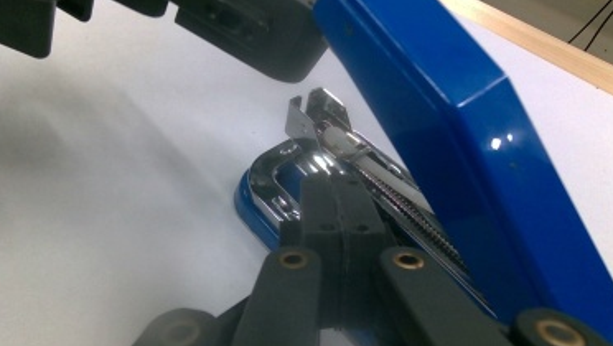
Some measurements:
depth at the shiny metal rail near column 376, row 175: 11 centimetres
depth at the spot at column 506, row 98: 7 centimetres
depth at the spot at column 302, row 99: 11 centimetres
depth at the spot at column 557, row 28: 108 centimetres
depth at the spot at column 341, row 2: 8 centimetres
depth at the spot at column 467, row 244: 8 centimetres
